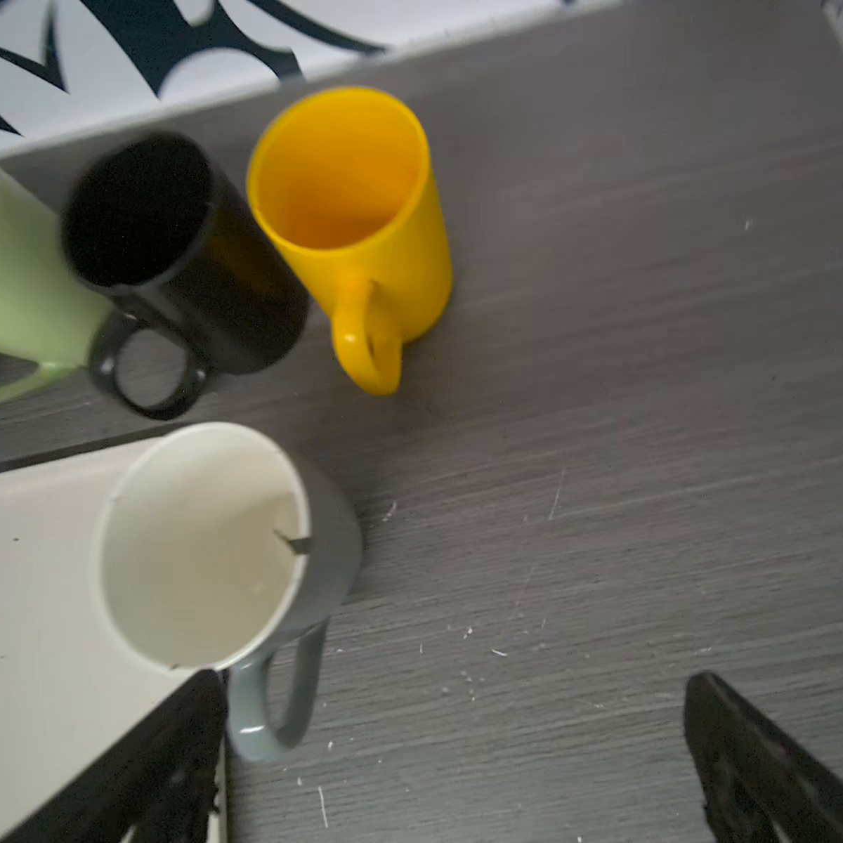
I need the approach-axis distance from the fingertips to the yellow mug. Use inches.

Around 5.8 inches forward.

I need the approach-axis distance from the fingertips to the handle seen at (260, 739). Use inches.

Around 1.6 inches forward.

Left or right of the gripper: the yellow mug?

I'd say left.

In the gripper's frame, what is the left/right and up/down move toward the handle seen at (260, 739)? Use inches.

Move the gripper 2.6 inches left and 3.1 inches down.

